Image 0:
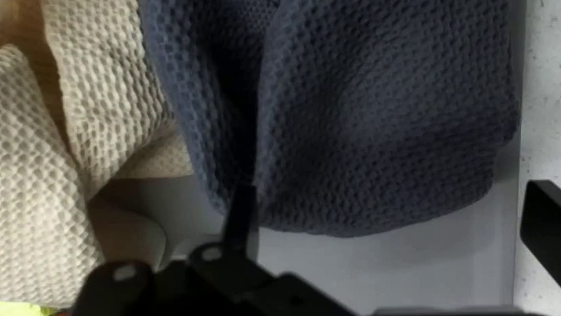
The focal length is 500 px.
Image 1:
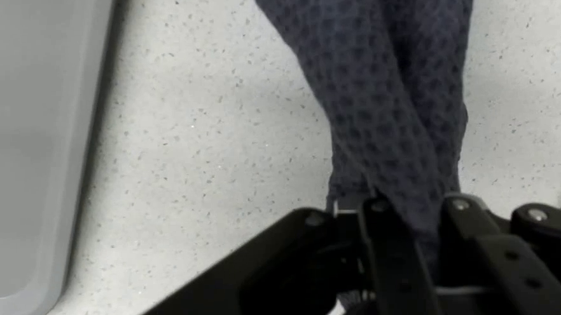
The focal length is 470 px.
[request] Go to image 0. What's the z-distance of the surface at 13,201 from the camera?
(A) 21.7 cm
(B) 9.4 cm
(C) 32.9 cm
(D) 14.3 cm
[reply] (A) 21.7 cm
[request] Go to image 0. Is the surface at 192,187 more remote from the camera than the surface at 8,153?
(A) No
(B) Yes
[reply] (B) Yes
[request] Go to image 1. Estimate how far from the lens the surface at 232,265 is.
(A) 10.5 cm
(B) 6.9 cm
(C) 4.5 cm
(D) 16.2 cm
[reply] (A) 10.5 cm
